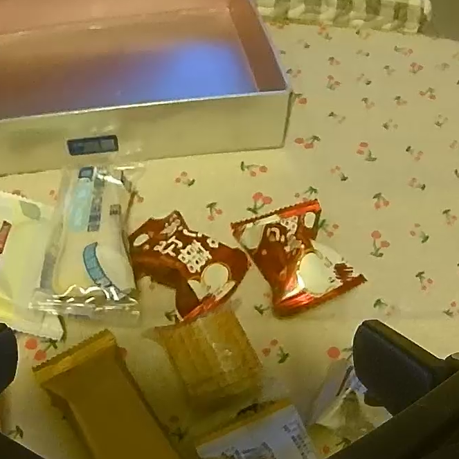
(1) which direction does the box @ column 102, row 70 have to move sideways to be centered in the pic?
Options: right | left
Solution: right
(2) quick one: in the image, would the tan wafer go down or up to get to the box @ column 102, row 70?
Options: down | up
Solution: up
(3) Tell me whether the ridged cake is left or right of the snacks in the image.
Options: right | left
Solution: right
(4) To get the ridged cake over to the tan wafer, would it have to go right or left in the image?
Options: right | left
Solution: left
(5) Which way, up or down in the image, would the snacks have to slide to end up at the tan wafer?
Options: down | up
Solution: down
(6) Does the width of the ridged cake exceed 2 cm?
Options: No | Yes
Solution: Yes
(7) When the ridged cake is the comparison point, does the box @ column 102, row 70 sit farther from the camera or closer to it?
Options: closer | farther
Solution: farther
